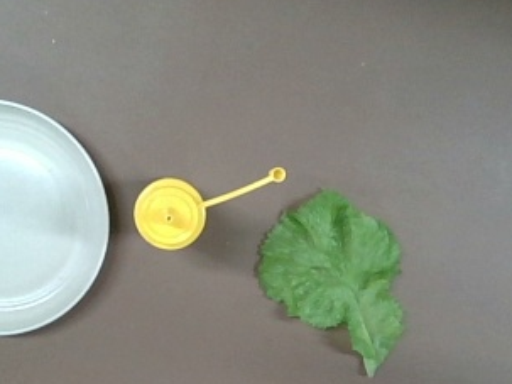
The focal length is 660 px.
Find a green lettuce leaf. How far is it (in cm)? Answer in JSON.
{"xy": [332, 259], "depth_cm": 57.7}
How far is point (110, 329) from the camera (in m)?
0.592
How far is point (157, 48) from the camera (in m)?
0.558
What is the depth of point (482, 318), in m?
0.605
